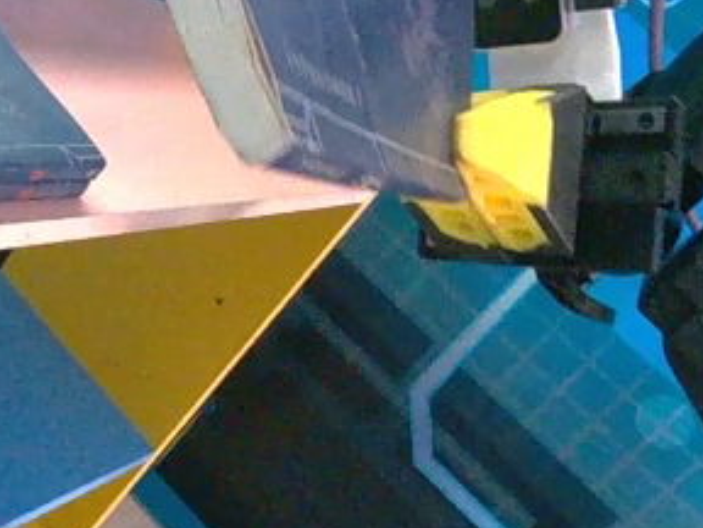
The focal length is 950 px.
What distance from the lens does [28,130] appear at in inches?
12.64

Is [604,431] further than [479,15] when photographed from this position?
Yes

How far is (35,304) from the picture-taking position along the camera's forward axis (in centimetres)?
74.6

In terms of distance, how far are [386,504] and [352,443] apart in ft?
0.206

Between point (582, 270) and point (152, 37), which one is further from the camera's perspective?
point (152, 37)

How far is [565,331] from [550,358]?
26 millimetres

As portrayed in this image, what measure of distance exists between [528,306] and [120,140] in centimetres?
47.2

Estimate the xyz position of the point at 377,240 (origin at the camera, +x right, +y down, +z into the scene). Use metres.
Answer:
(0.021, -0.021, 0.847)

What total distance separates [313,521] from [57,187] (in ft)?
2.092

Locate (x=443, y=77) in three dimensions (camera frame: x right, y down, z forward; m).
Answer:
(0.027, -0.057, 0.293)

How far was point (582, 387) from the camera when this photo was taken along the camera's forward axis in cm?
80.5

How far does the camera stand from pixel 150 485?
924mm

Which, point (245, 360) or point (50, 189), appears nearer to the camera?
point (50, 189)

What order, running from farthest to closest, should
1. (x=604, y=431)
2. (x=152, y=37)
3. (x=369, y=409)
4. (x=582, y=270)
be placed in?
(x=369, y=409) > (x=604, y=431) > (x=152, y=37) > (x=582, y=270)

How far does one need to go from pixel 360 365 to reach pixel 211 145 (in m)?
0.413

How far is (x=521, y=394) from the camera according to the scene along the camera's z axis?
2.699 feet

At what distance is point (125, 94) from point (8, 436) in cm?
27.7

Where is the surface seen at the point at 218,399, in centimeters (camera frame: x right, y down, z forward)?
(-13.1, 13.2, 92.2)

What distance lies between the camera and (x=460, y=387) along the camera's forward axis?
33.08 inches

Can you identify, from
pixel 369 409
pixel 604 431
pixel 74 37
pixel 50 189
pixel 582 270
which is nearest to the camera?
pixel 50 189

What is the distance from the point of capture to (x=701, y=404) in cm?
43.0

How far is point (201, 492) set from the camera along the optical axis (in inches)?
37.10

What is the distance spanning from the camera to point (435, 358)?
33.23 inches
